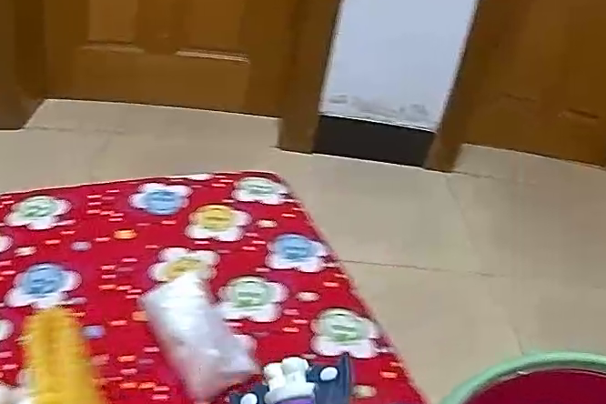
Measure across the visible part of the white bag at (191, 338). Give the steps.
Physical size ≈ 3.5 cm
Opposite edges: (165, 356), (224, 318)
Apparent size = √((224 - 165)² + (356 - 318)²) = 70 px
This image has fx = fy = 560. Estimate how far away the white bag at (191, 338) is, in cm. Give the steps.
Distance from the camera = focal length · physical size / apparent size = 560 · 3.5 / 70 = 28.0 cm
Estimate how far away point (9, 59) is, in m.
1.338
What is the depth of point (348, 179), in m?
1.549
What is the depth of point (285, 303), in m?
0.326
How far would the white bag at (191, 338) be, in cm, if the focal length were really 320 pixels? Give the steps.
Distance from the camera = focal length · physical size / apparent size = 320 · 3.5 / 70 = 16.0 cm
